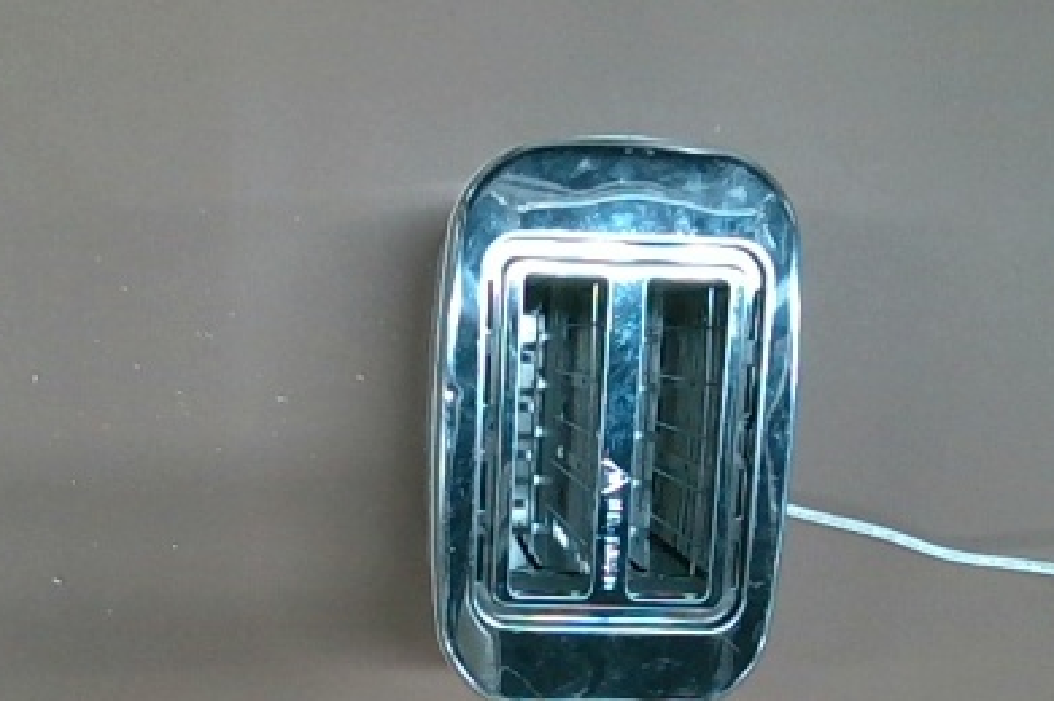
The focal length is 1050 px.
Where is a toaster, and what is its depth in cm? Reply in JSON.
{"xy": [624, 459], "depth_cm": 44.8}
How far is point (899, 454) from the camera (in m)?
0.634
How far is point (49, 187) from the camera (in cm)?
59.3
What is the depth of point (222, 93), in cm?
58.8
